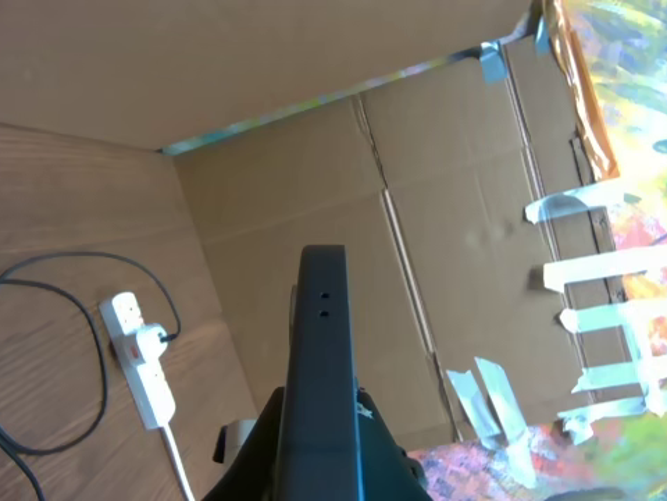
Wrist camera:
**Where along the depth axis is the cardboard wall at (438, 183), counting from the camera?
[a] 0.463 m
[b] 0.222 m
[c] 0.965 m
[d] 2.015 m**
[c] 0.965 m

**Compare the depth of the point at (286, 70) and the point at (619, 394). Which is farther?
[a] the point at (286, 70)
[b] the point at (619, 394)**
[b] the point at (619, 394)

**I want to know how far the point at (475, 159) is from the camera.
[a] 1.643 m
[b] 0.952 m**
[b] 0.952 m

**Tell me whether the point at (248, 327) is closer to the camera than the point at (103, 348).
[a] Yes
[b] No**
[b] No

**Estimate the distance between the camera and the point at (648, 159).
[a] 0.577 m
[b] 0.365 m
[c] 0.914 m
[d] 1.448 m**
[c] 0.914 m

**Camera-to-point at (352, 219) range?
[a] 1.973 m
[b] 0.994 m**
[b] 0.994 m

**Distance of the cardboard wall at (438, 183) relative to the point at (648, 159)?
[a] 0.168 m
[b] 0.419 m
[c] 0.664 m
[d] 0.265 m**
[b] 0.419 m

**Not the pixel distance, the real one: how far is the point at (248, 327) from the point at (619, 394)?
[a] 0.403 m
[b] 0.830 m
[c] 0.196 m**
[b] 0.830 m

